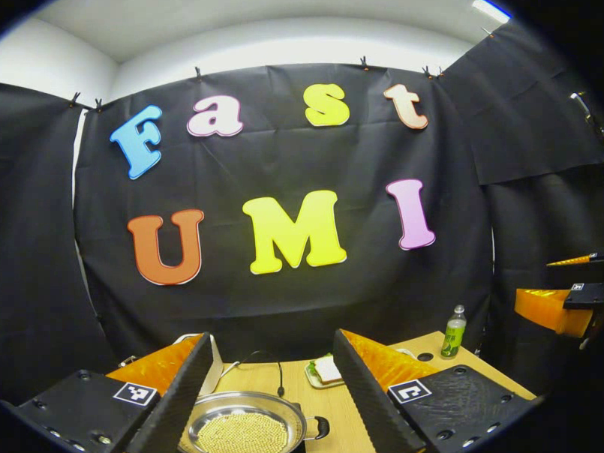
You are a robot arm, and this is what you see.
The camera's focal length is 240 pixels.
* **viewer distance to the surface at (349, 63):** 91.7cm
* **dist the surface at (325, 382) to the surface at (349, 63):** 145.8cm
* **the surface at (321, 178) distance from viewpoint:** 81.5cm
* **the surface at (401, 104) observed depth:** 88.5cm
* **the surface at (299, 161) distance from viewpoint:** 81.4cm
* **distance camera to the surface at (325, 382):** 50.9cm
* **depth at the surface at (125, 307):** 65.7cm
